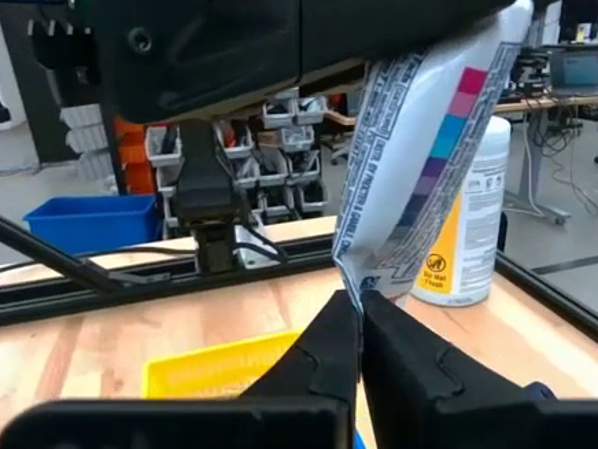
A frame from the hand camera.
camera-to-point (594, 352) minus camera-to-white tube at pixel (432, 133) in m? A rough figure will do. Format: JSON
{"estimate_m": 0.36}
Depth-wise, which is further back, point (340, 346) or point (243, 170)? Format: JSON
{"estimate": "point (243, 170)"}
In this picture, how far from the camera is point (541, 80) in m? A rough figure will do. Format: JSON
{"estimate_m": 2.77}
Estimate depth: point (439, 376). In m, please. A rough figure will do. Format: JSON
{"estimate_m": 0.06}
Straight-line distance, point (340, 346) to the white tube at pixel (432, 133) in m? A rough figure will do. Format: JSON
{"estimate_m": 0.04}
